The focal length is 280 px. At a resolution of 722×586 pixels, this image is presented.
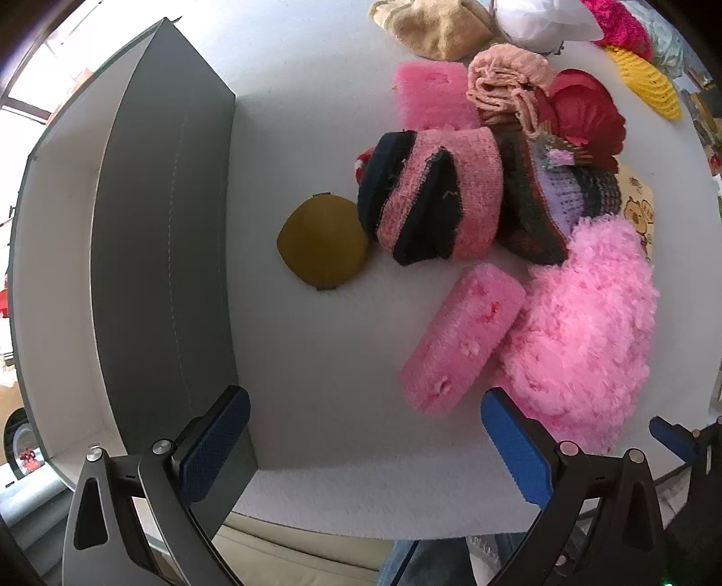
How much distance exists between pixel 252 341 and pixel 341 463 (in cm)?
11.9

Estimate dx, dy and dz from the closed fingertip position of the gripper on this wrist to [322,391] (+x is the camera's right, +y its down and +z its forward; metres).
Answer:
(-0.028, 0.027, 0.060)

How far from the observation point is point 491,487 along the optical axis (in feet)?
0.60

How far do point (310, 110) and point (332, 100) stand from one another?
0.02m

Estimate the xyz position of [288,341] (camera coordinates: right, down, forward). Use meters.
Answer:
(-0.052, 0.025, 0.190)

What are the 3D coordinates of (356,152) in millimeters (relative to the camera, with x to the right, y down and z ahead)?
(-4, -109, 175)

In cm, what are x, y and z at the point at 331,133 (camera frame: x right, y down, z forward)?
(-2.2, -12.7, 17.6)

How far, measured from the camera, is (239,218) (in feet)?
0.62

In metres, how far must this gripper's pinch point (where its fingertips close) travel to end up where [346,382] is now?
0.06

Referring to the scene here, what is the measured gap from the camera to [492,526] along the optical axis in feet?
0.61

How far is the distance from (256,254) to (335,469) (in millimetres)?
178

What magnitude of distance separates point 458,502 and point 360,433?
4.57 inches

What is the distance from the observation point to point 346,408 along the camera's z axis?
0.19 meters

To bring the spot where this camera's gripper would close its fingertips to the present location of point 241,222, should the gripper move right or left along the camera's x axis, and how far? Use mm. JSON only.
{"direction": "left", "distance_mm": 90}

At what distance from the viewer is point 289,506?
20.5 centimetres

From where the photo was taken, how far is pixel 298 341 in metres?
0.19

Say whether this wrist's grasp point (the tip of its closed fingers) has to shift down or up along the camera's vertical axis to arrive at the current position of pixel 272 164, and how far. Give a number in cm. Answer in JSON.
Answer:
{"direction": "up", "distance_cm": 14.1}

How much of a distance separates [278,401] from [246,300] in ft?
0.26

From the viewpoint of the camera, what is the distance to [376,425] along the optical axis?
0.19 m

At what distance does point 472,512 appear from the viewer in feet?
0.62

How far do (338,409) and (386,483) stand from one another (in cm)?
8.0

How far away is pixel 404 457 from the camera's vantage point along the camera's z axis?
0.623 feet
